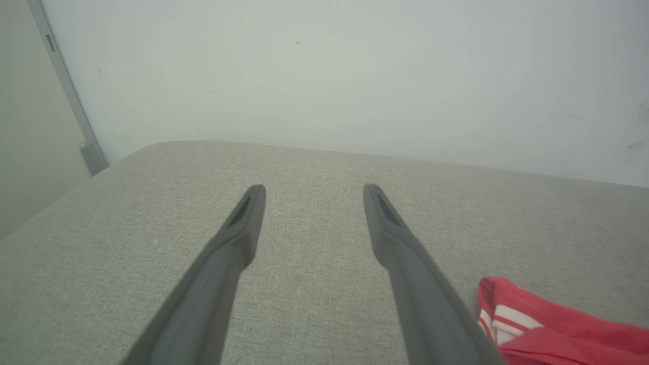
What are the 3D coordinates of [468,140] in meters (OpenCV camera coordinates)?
(0.362, -0.087, 0.612)

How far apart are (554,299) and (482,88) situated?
47.6 cm

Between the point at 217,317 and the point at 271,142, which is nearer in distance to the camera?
the point at 217,317

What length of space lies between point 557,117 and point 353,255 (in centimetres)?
64.7

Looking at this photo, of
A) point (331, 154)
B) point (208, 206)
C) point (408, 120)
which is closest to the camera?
point (208, 206)

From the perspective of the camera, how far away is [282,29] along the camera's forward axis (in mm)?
528

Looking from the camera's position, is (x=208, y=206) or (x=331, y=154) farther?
(x=331, y=154)

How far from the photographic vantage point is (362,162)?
42.7 cm

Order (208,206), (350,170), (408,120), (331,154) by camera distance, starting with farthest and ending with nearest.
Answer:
1. (408,120)
2. (331,154)
3. (350,170)
4. (208,206)

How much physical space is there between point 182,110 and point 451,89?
67.6cm

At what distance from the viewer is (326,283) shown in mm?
222

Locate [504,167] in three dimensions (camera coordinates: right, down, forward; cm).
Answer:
(47.6, -2.1, 64.0)

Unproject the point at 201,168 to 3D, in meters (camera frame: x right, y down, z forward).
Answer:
(-0.187, -0.010, 0.379)

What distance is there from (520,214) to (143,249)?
0.443 m

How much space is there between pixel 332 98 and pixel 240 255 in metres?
0.559

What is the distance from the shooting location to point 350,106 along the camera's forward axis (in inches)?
23.54

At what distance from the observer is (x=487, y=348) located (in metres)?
0.049

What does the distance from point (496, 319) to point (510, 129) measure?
22.39 inches

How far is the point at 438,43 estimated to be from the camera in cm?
51.1

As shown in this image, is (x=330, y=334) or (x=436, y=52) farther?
(x=436, y=52)

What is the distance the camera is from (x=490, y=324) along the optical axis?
0.180m

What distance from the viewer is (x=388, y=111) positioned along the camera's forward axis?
596 millimetres

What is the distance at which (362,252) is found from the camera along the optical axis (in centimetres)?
25.0
